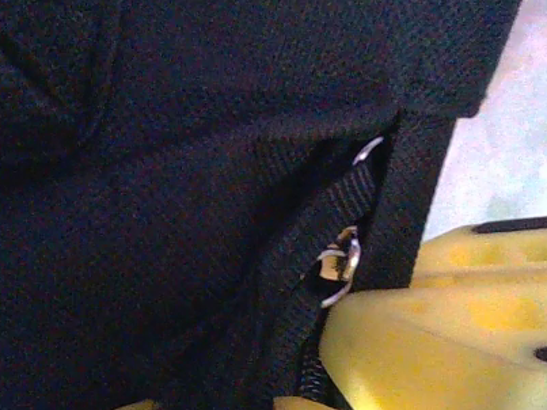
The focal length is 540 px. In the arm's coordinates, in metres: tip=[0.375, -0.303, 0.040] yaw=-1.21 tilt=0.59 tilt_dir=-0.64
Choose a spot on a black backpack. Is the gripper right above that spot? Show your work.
Black backpack: at (90, 126)
Where the gripper would land: (224, 388)
Error right in the picture ≈ -0.020 m
Error up in the picture ≈ 0.046 m
Picture right, in the arm's axes = (cos(yaw), sin(yaw)) = (cos(-1.21), sin(-1.21)) = (0.353, -0.936)
Picture up, in the arm's axes = (-sin(yaw), cos(yaw)) = (0.936, 0.353)
Move = error right × picture right + error up × picture up = -0.020 × (0.353, -0.936) + 0.046 × (0.936, 0.353) = (0.036, 0.035) m
Target = tip + move = (0.375, -0.303) + (0.036, 0.035) = (0.411, -0.268) m
Distance to move = √(0.036² + 0.035²) = 0.050 m
Lined up (within 0.02 m)? 0.050 ≥ 0.02, so no
